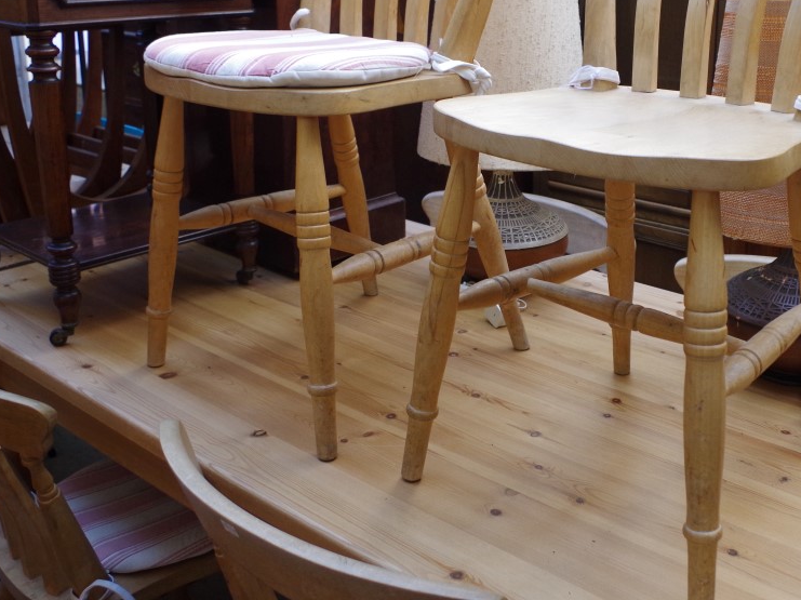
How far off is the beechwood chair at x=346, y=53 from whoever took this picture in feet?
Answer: 5.2 ft
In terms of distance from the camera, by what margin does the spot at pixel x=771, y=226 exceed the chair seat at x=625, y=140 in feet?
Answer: 1.1 ft
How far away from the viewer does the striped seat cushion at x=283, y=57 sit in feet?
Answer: 5.1 ft
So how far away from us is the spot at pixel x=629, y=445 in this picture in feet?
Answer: 5.3 ft
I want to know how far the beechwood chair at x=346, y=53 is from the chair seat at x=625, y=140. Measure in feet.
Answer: 1.3 ft
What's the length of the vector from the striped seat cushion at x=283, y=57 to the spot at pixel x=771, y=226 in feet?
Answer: 2.1 ft
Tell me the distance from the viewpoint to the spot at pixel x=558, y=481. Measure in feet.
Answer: 5.1 ft
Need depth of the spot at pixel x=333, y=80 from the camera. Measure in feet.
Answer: 5.0 ft
